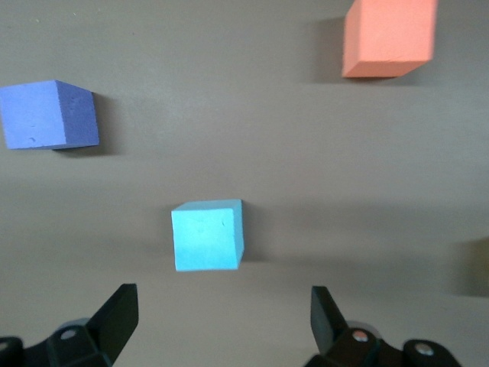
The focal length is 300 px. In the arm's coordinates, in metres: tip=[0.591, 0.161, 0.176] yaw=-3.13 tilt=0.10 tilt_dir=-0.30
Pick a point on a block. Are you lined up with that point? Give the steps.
Block: at (50, 114)
Spot straight below the gripper: (249, 223)
Error right in the image ~ -0.188 m
Error up in the image ~ 0.118 m
Image right, in the arm's axes = (cos(yaw), sin(yaw)) = (cos(-3.13), sin(-3.13)) = (-1.000, -0.012)
Image up, in the arm's axes = (-sin(yaw), cos(yaw)) = (0.012, -1.000)
Move = error right * image right + error up * image up = -0.188 * (-1.000, -0.012) + 0.118 * (0.012, -1.000) = (0.189, -0.116) m
New position = tip + move = (0.591, 0.161) + (0.189, -0.116) = (0.780, 0.045) m
Distance to move = sqrt(0.189**2 + (-0.116)**2) = 0.222 m
Lined up (within 0.02 m)? 0.222 >= 0.02, so no
